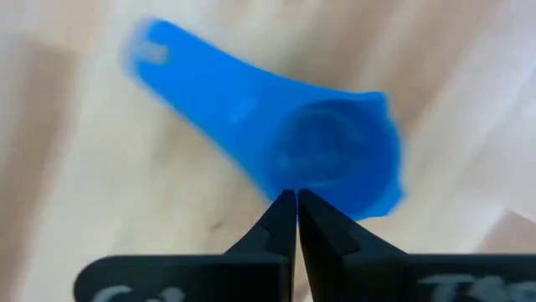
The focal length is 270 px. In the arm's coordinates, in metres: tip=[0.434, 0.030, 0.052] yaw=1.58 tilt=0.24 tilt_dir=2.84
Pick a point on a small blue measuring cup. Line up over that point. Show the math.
Small blue measuring cup: at (307, 134)
Going straight down, the gripper lands at: (283, 178)
Error right in the image ≈ 0.013 m
Error up in the image ≈ 0.025 m
Image right, in the arm's axes = (cos(yaw), sin(yaw)) = (cos(1.58), sin(1.58)) = (-0.009, 1.000)
Image up, in the arm's axes = (-sin(yaw), cos(yaw)) = (-1.000, -0.009)
Move = error right × image right + error up × image up = 0.013 × (-0.009, 1.000) + 0.025 × (-1.000, -0.009) = (-0.025, 0.013) m
Target = tip + move = (0.434, 0.030) + (-0.025, 0.013) = (0.409, 0.043) m
Length of the move = √((-0.025)² + 0.013²) = 0.028 m
Already lined up (within 0.02 m)? 0.028 ≥ 0.02, so no
